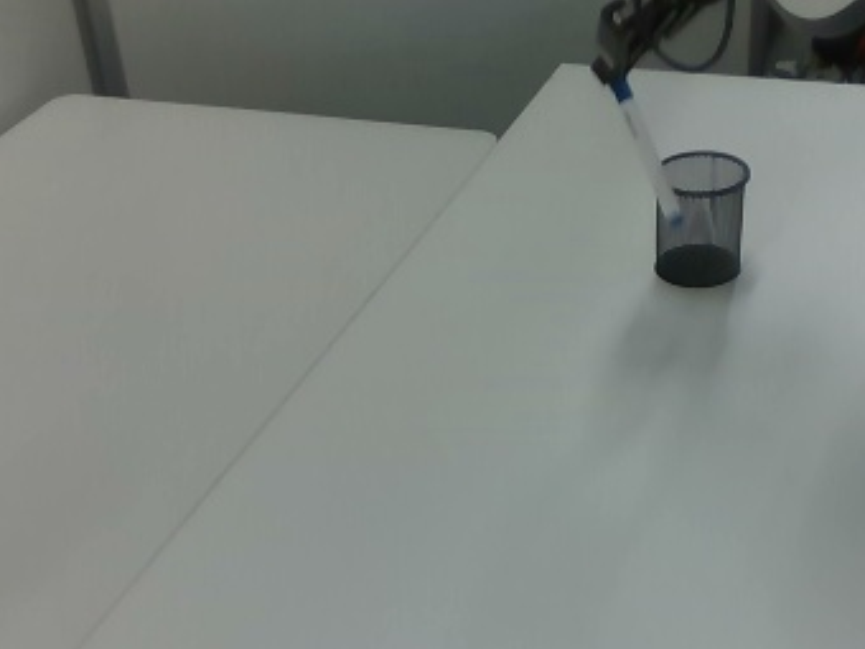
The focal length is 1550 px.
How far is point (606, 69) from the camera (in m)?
1.308
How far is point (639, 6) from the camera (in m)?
1.225
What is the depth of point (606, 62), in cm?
130.4
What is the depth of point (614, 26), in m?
1.228
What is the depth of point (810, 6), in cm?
103.7
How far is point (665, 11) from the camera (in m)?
1.240
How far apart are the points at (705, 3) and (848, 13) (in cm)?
20.1
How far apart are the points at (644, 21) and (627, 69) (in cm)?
8.8
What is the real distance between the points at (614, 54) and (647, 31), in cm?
3.2
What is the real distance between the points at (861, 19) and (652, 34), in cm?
25.5
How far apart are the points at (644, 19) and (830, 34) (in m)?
0.219
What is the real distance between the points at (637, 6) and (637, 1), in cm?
0.4
